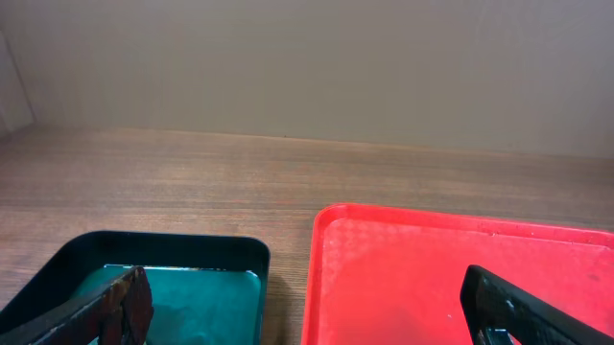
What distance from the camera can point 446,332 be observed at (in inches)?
10.70

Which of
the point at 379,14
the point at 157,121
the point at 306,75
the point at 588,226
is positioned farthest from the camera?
the point at 157,121

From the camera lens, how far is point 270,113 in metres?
0.605

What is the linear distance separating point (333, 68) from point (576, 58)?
42.9 centimetres

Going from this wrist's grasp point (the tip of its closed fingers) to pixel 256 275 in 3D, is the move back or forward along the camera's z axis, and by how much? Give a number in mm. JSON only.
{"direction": "forward", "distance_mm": 214}

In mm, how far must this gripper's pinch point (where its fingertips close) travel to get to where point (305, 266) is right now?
244

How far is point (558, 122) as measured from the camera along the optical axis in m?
0.606

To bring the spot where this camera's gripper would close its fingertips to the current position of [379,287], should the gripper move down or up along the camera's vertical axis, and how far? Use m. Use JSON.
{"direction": "down", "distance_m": 0.081}

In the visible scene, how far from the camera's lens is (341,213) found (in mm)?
399

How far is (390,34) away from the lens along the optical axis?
0.529m

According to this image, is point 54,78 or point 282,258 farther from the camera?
point 54,78

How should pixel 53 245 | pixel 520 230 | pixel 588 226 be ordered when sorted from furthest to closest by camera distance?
pixel 588 226
pixel 520 230
pixel 53 245

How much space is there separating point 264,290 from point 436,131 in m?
0.492

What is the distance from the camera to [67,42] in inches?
21.28

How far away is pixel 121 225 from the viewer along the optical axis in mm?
370

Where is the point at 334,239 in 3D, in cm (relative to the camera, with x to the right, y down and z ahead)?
(3.2, 7.7, 36.6)

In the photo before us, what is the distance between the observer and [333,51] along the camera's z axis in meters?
0.544

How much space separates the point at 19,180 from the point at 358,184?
493 millimetres

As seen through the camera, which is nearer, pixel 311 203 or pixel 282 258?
pixel 282 258

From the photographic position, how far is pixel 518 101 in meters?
0.586

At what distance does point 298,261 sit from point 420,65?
1.372ft

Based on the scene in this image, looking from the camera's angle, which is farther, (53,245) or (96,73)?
(96,73)

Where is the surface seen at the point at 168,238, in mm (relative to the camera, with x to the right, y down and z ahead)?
(-134, 62, 299)

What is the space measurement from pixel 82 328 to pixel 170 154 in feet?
1.659

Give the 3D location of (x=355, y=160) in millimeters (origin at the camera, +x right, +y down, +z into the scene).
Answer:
(86, -23, 557)

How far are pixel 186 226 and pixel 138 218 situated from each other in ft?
0.212

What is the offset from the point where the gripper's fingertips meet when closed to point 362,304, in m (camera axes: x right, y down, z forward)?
(0.052, 0.089, 0.196)
